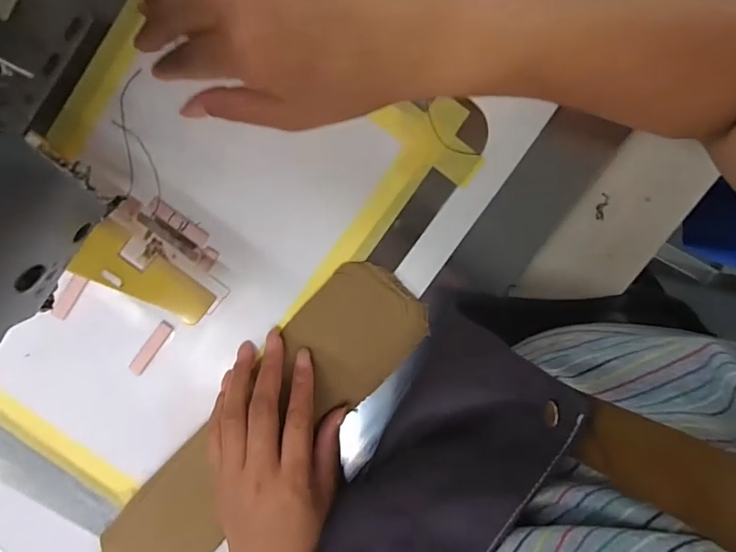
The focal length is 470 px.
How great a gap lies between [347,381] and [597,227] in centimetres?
20.5

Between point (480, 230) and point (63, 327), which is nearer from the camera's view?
point (63, 327)

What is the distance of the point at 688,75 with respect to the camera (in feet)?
0.81

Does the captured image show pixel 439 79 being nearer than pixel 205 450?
Yes

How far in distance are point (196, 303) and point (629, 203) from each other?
302 mm

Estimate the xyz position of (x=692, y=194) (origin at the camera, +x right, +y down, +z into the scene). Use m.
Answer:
(0.221, -0.056, 0.325)

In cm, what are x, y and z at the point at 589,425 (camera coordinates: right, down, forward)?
(9.6, 6.5, 20.8)

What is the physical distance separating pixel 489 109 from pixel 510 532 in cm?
24.9

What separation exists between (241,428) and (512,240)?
271 mm

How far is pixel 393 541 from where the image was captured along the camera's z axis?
26.6 cm

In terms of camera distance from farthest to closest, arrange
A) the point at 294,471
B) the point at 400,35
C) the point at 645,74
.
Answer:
the point at 294,471 → the point at 645,74 → the point at 400,35

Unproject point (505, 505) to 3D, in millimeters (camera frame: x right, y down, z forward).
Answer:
(65, 108, 226)

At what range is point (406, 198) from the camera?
1.053 ft

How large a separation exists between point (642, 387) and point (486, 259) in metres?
0.21

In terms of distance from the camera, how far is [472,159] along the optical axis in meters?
0.32

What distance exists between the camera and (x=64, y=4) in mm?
293

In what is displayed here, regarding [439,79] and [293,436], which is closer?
[439,79]

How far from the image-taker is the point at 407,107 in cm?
30.9

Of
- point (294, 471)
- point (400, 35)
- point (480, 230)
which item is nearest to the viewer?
point (400, 35)

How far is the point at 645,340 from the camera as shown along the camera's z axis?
9.34 inches

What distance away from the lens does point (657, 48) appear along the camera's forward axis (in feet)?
0.80

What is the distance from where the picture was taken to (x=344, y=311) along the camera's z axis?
32.6 cm

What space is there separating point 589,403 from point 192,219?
26.6cm
